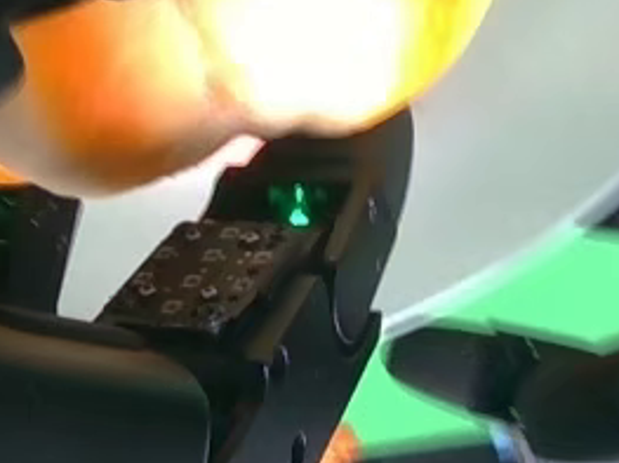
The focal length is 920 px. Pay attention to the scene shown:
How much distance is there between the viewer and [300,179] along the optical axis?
0.132 meters

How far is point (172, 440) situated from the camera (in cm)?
8.2

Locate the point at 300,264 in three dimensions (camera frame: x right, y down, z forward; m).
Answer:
(-0.001, 0.004, 0.116)

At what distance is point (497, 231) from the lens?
246mm

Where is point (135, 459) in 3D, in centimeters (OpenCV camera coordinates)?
(-1.5, 2.0, 7.9)

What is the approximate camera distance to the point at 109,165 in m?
0.122

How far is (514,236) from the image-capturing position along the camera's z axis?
24.3 cm

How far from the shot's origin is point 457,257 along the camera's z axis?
0.253 metres

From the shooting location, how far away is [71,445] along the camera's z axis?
73 millimetres

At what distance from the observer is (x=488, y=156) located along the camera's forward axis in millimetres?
247

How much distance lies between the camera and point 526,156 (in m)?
0.240
